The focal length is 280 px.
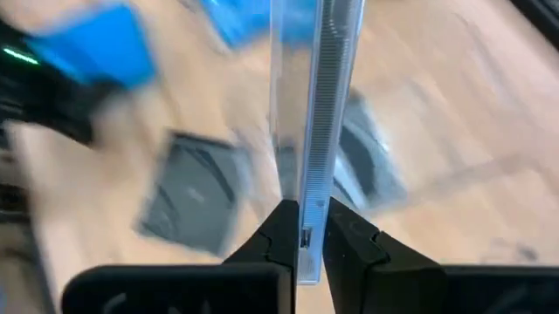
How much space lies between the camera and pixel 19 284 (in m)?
0.363

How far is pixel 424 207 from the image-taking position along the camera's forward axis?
1.121ft

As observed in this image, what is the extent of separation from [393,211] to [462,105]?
16.7 cm

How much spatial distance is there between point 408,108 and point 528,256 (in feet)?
0.709

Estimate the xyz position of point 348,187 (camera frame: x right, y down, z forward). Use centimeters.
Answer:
(8.1, 3.5, 34.9)

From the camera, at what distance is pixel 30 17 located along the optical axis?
1.549ft

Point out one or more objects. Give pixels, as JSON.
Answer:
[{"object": "clear-grey case", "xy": [307, 205]}]

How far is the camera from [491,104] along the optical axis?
1.194 feet

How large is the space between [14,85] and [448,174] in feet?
1.603

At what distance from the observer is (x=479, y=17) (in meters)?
0.396

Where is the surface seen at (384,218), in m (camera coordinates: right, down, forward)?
(0.124, 0.072, 0.343)

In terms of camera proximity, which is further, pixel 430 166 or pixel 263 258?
pixel 430 166

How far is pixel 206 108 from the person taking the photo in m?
0.401

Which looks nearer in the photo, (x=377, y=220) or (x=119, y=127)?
(x=377, y=220)

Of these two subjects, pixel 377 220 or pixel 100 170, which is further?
pixel 100 170

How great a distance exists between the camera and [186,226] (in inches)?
13.98

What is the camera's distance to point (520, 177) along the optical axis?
1.115ft

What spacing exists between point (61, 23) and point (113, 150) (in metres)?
0.255
